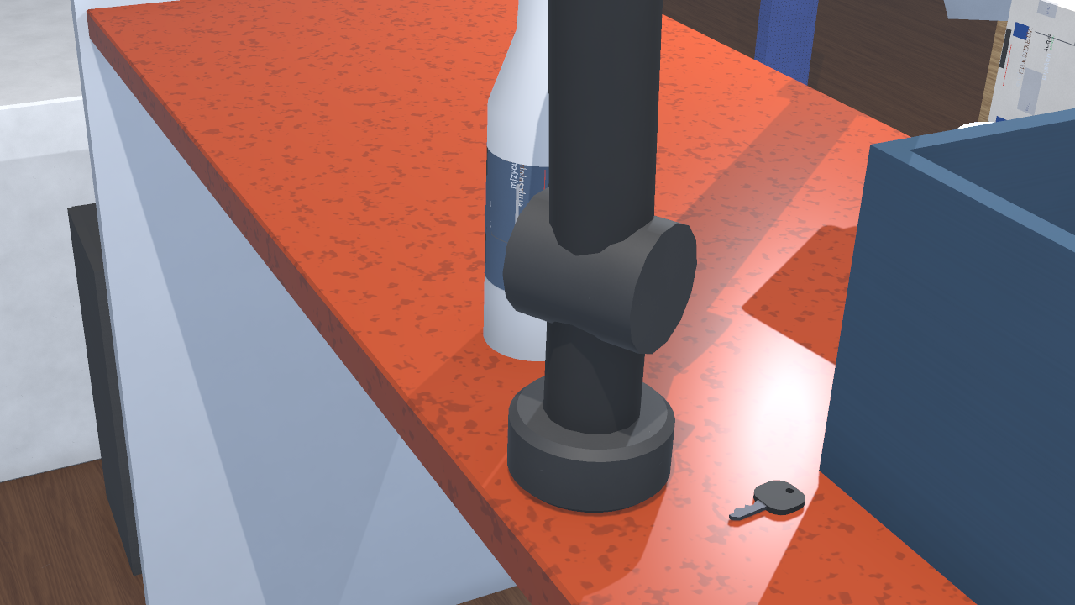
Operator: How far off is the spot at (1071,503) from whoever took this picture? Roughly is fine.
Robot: About 53 centimeters from the camera.
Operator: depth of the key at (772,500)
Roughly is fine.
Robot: 65 centimeters.
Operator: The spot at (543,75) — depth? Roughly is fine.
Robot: It's 69 centimeters away.
